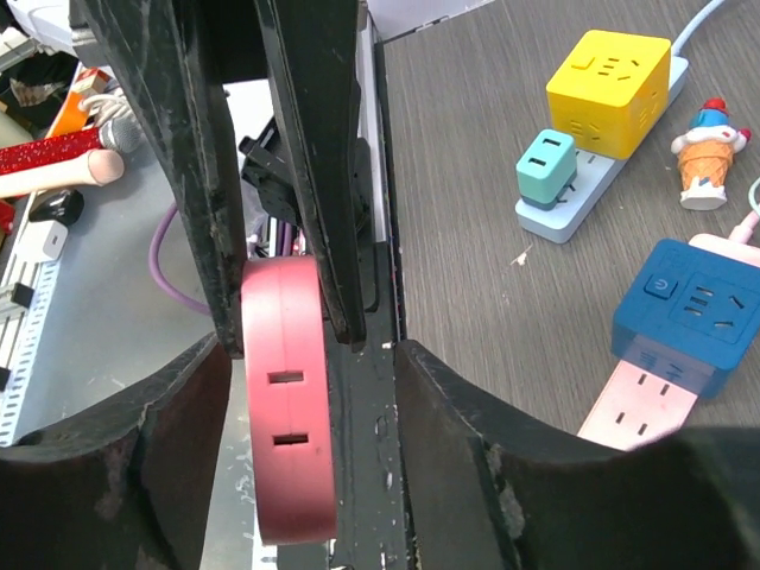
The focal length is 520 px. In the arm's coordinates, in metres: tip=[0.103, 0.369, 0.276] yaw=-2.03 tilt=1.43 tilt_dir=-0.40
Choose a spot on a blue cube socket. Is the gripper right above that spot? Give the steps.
Blue cube socket: pixel (698, 299)
Going straight down, the gripper lands at: (311, 344)
Gap right in the picture ≈ 0.142 m
Gap up in the picture ≈ 0.069 m
Picture right, in the arm's axes = (cos(yaw), sin(yaw)) = (cos(-2.03), sin(-2.03)) = (-0.443, -0.896)
Picture up, in the arm's axes = (-sin(yaw), cos(yaw)) = (0.896, -0.443)
Move = gap right × picture right + gap up × picture up = 0.142 × (-0.443, -0.896) + 0.069 × (0.896, -0.443) = (-0.001, -0.158) m
Goal = tip + move = (0.103, 0.369) + (-0.001, -0.158) = (0.102, 0.211) m
Distance to move = √((-0.001)² + (-0.158)²) = 0.158 m
Lined up (within 0.02 m)? 0.158 ≥ 0.02, so no
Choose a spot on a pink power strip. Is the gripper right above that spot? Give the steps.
Pink power strip: pixel (643, 406)
Going straight down, the gripper lands at: (311, 344)
Gap right in the picture ≈ 0.110 m
Gap up in the picture ≈ 0.033 m, ignoring height (the point only appears below the landing spot because of the viewpoint)
Picture right, in the arm's axes = (cos(yaw), sin(yaw)) = (cos(-2.03), sin(-2.03)) = (-0.443, -0.896)
Picture up, in the arm's axes = (-sin(yaw), cos(yaw)) = (0.896, -0.443)
Move = gap right × picture right + gap up × picture up = 0.110 × (-0.443, -0.896) + 0.033 × (0.896, -0.443) = (-0.019, -0.113) m
Goal = tip + move = (0.103, 0.369) + (-0.019, -0.113) = (0.084, 0.256) m
Distance to move = √((-0.019)² + (-0.113)²) = 0.115 m
Lined up (within 0.02 m)? 0.115 ≥ 0.02, so no
